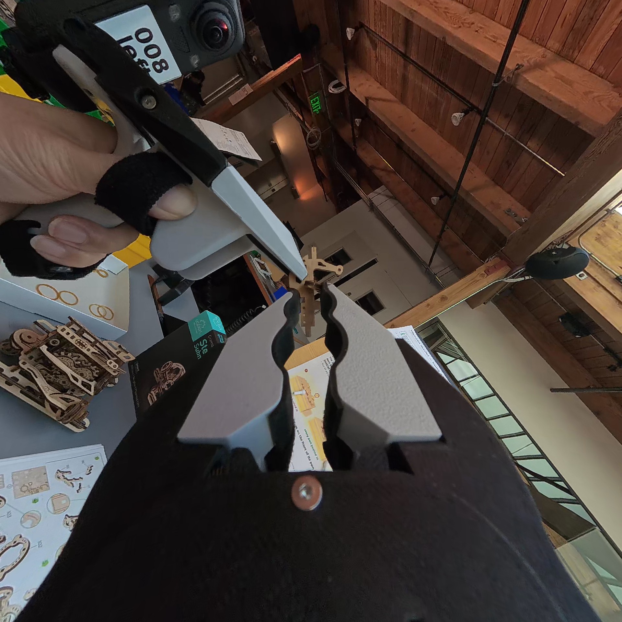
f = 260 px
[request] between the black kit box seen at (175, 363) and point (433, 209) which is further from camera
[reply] point (433, 209)
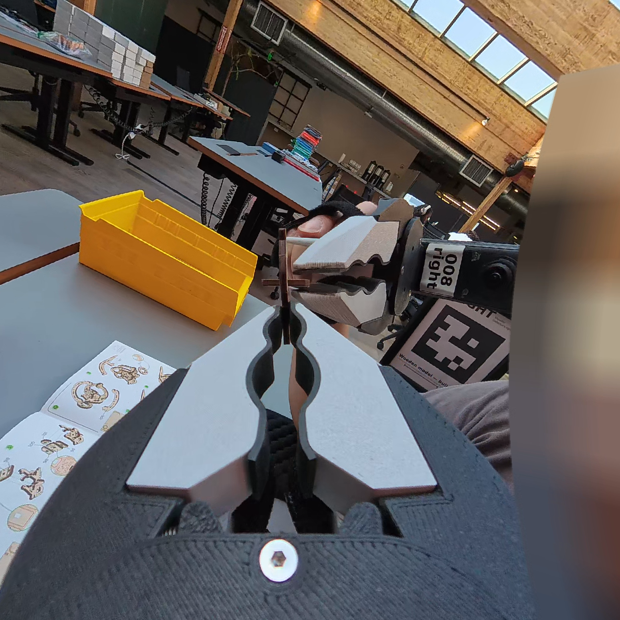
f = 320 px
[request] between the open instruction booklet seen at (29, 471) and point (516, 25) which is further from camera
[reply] point (516, 25)
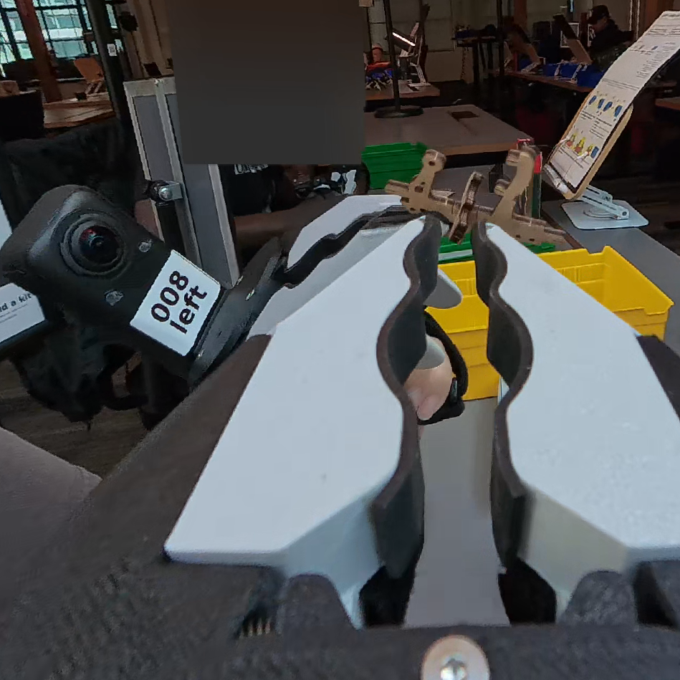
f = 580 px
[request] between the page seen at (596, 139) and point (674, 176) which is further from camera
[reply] point (674, 176)
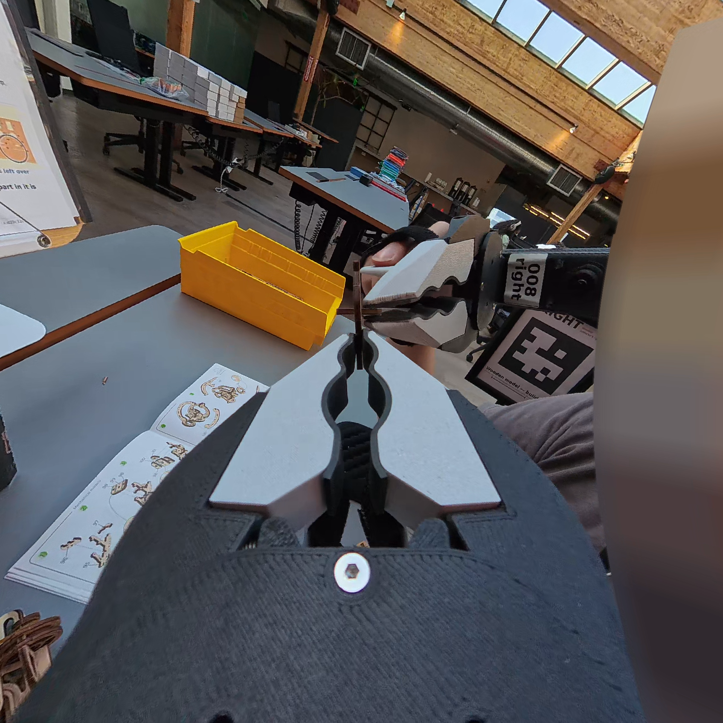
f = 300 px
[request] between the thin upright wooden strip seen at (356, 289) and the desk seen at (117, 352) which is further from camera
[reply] the desk
